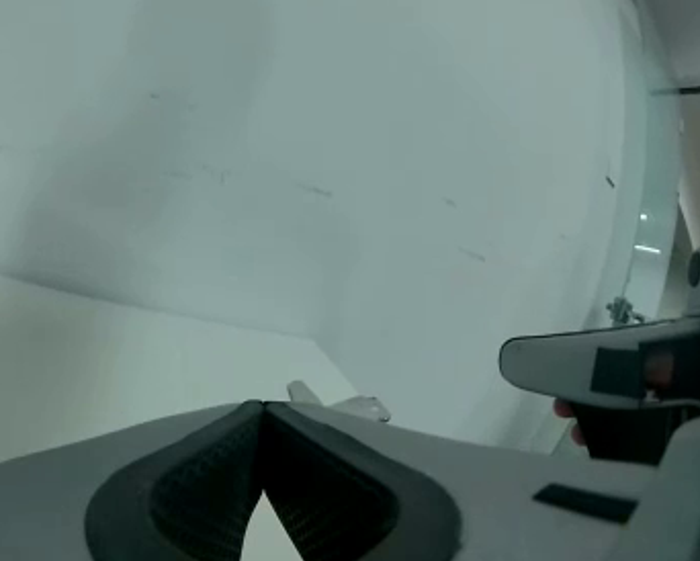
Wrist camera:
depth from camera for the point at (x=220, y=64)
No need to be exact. 30 cm
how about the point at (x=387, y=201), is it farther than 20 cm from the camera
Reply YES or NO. YES
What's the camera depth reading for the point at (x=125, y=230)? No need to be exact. 31 cm
